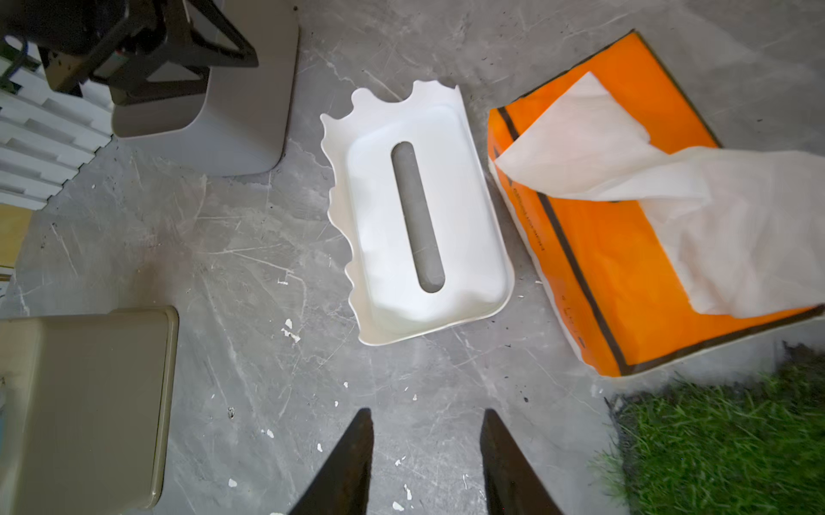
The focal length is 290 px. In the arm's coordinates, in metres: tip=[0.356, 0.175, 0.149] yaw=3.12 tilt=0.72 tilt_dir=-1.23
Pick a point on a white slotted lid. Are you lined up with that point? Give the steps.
White slotted lid: at (468, 231)
Where the gripper would land if it went straight down: (475, 363)
Gap right in the image ≈ -0.002 m
Gap up in the image ≈ 0.102 m
Image right, in the arm's axes = (cos(yaw), sin(yaw)) = (cos(3.12), sin(3.12)) = (-1.000, 0.022)
Image up, in the arm's axes = (-sin(yaw), cos(yaw)) = (-0.022, -1.000)
Move = gap right × image right + gap up × image up = -0.002 × (-1.000, 0.022) + 0.102 × (-0.022, -1.000) = (0.000, -0.102) m
Goal = tip + move = (0.356, 0.175) + (0.000, -0.102) = (0.356, 0.073) m
Length of the move = √(0.000² + (-0.102)²) = 0.102 m
Lined up (within 0.02 m)? 0.102 ≥ 0.02, so no
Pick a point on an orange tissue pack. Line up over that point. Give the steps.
Orange tissue pack: at (603, 276)
Where the gripper would land if it went straight down: (475, 363)
Gap right in the image ≈ 0.074 m
Gap up in the image ≈ 0.053 m
Image right, in the arm's axes = (cos(yaw), sin(yaw)) = (cos(3.12), sin(3.12)) = (-1.000, 0.022)
Image up, in the arm's axes = (-sin(yaw), cos(yaw)) = (-0.022, -1.000)
Move = gap right × image right + gap up × image up = 0.074 × (-1.000, 0.022) + 0.053 × (-0.022, -1.000) = (-0.075, -0.051) m
Goal = tip + move = (0.356, 0.175) + (-0.075, -0.051) = (0.281, 0.124) m
Length of the move = √((-0.075)² + (-0.051)²) = 0.091 m
Lined up already (within 0.02 m)? 0.091 ≥ 0.02, so no
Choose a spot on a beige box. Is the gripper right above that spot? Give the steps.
Beige box: at (89, 401)
Where the gripper would land if it went straight down: (475, 363)
Gap right in the image ≈ -0.354 m
Gap up in the image ≈ -0.042 m
Image right, in the arm's axes = (cos(yaw), sin(yaw)) = (cos(3.12), sin(3.12)) = (-1.000, 0.022)
Image up, in the arm's axes = (-sin(yaw), cos(yaw)) = (-0.022, -1.000)
Move = gap right × image right + gap up × image up = -0.354 × (-1.000, 0.022) + (-0.042) × (-0.022, -1.000) = (0.355, 0.034) m
Goal = tip + move = (0.356, 0.175) + (0.355, 0.034) = (0.711, 0.209) m
Length of the move = √(0.355² + 0.034²) = 0.357 m
Lined up (within 0.02 m)? 0.357 ≥ 0.02, so no
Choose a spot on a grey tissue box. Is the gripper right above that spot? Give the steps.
Grey tissue box: at (259, 111)
Where the gripper would land if it went straight down: (475, 363)
Gap right in the image ≈ -0.203 m
Gap up in the image ≈ 0.221 m
Image right, in the arm's axes = (cos(yaw), sin(yaw)) = (cos(3.12), sin(3.12)) = (-1.000, 0.022)
Image up, in the arm's axes = (-sin(yaw), cos(yaw)) = (-0.022, -1.000)
Move = gap right × image right + gap up × image up = -0.203 × (-1.000, 0.022) + 0.221 × (-0.022, -1.000) = (0.198, -0.225) m
Goal = tip + move = (0.356, 0.175) + (0.198, -0.225) = (0.554, -0.050) m
Length of the move = √(0.198² + (-0.225)²) = 0.300 m
Lined up (within 0.02 m)? 0.300 ≥ 0.02, so no
